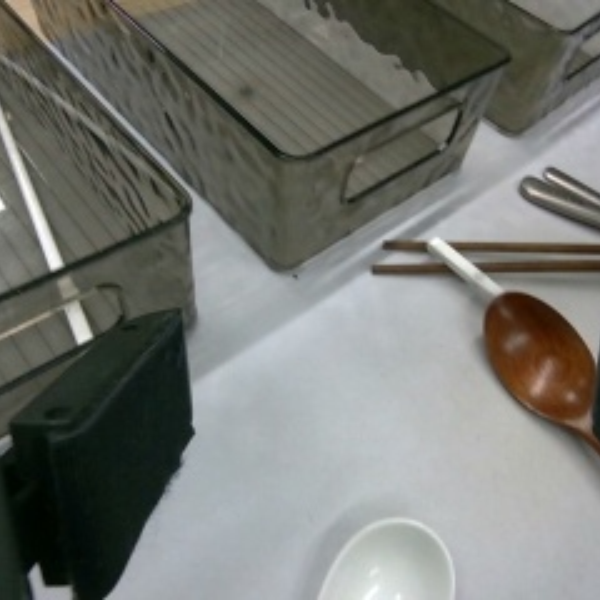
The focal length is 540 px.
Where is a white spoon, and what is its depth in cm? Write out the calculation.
Pixel: (391, 563)
Endpoints: (336, 558), (448, 558)
Size in pixels = 448 − 336 = 112 px
Actual size ≈ 4.0 cm
Depth = focal length × actual size ÷ size in pixels = 540 × 4.0 ÷ 112 = 19.3 cm
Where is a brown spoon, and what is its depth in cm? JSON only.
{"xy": [538, 353], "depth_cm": 25.4}
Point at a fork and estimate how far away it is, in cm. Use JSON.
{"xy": [558, 193], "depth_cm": 33.4}
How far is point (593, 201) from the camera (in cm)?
34.1
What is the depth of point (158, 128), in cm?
29.0
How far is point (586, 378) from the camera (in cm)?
24.7
